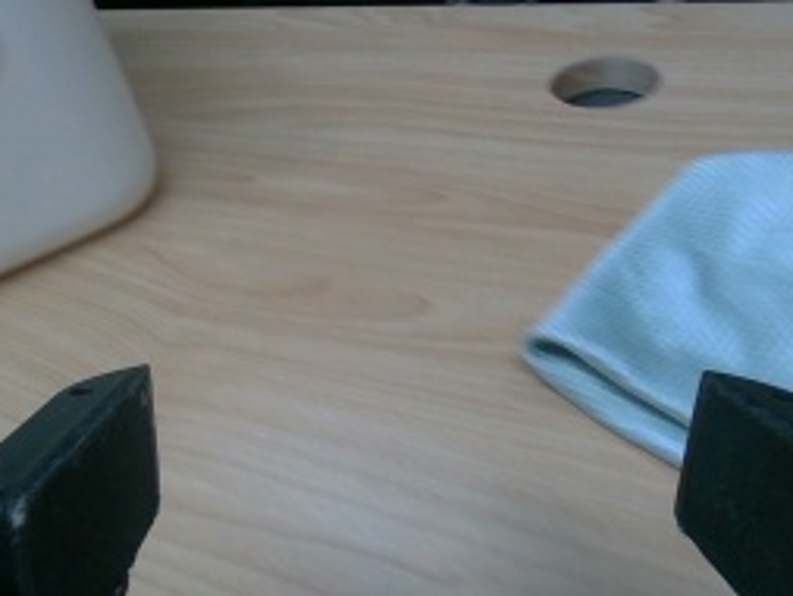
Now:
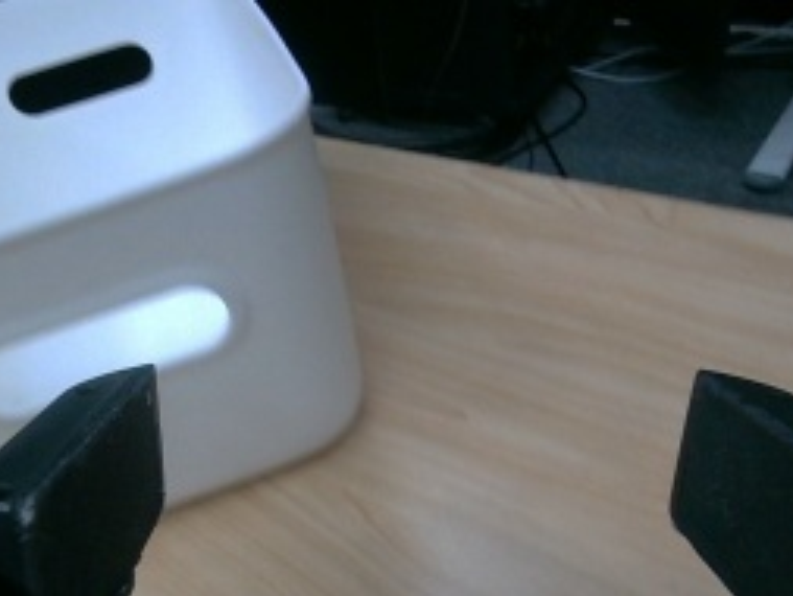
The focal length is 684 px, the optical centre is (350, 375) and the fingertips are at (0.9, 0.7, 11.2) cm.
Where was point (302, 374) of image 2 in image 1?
[74, 119]
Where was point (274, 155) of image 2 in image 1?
out of view
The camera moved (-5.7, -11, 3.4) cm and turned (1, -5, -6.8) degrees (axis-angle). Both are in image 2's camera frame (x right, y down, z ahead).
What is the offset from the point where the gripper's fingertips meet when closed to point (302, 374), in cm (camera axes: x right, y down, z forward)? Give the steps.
In image 1: (74, 119)
Lens distortion: small
Without the rotation = (74, 119) rotated by (-1, 5, 6.8) degrees = (173, 113)
Disparity in y = 113 − 374 = -261 px
Pixels from centre = 113 − 375 = -262 px
Depth = (focal length × move down − pixels from centre × move ahead) / disparity = (684 × (-11) − (-262) × 3.4) / (-261) = (-7524 − (-890.8)) / (-261) = -6633.2 / (-261) = 25.4 cm
Right of the camera = (x − centre x) × depth / focal length = (302 − 350) × 25.4 / 684 = -1.8 cm
Down from the camera = (y − centre y) × depth / focal length = (374 − 375) × 25.4 / 684 = 0.0 cm
Offset = (right, down, depth) − fingertips = (-1.8, 0.0, 25.4) − (0.9, 0.7, 11.2) = (-2.7, -0.7, 14.2) cm
Would the fingertips close on that exact spot? no
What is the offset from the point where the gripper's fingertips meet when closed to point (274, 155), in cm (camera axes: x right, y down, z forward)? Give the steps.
In image 1: out of view, so can't triangulate
Depth by eye ≈ 19.1 cm
Right of the camera = (x − centre x) × depth / focal length = (274 − 350) × 19.1 / 684 = -2.1 cm
Down from the camera = (y − centre y) × depth / focal length = (155 − 375) × 19.1 / 684 = -6.1 cm
Offset = (right, down, depth) − fingertips = (-2.1, -6.1, 19.1) − (0.9, 0.7, 11.2) = (-3.0, -6.8, 7.9) cm
Would the fingertips close on that exact spot? no
